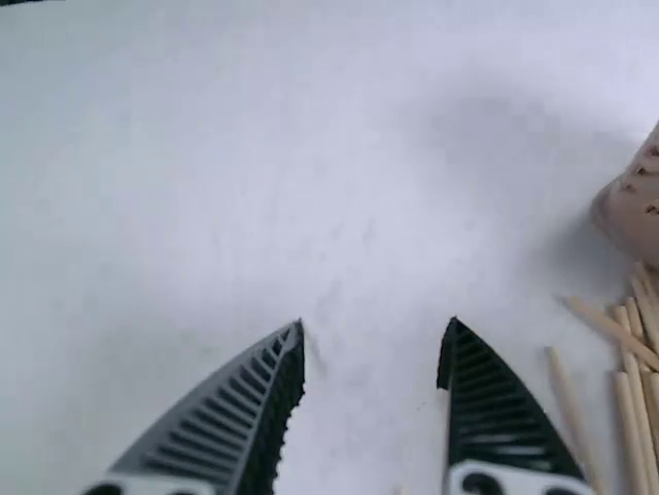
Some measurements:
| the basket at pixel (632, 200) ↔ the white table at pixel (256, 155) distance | 219 mm |
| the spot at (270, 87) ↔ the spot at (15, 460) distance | 278 mm |
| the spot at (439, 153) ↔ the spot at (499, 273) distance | 86 mm |
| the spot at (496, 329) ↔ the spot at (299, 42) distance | 251 mm |
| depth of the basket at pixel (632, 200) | 232 mm |
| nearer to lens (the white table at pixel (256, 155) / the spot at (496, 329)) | the spot at (496, 329) |
